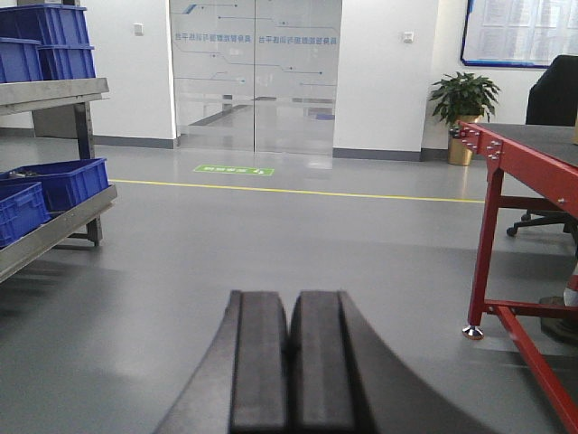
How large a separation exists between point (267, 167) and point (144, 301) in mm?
2567

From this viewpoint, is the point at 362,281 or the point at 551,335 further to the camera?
the point at 362,281

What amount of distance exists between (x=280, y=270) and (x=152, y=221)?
104.1 cm

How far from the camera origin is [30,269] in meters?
2.136

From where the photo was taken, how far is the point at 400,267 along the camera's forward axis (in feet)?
7.515

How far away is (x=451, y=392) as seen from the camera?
1.425 metres

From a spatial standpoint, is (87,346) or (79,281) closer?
(87,346)

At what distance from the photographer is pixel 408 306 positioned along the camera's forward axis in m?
1.925

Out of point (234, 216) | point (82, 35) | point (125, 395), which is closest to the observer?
point (125, 395)

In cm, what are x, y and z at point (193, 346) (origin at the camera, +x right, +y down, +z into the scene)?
(-34.3, 51.7, 160.9)

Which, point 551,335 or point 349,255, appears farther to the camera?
point 349,255

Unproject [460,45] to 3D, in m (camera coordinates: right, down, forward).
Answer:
(1.768, -1.628, 4.643)

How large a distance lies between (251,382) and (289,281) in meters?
2.043

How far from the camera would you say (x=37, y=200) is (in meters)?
1.776

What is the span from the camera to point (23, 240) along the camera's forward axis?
1605 millimetres

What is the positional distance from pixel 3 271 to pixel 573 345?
2.037 meters

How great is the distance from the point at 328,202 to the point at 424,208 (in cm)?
69.6

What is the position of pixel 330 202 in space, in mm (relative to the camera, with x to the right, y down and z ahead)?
(305, -6, 3309)

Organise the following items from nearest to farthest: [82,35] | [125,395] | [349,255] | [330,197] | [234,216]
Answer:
[125,395] < [82,35] < [349,255] < [234,216] < [330,197]

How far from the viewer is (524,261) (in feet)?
7.875

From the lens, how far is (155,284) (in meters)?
2.041

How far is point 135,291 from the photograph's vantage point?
197.4 cm

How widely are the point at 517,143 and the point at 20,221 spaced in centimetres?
179.1
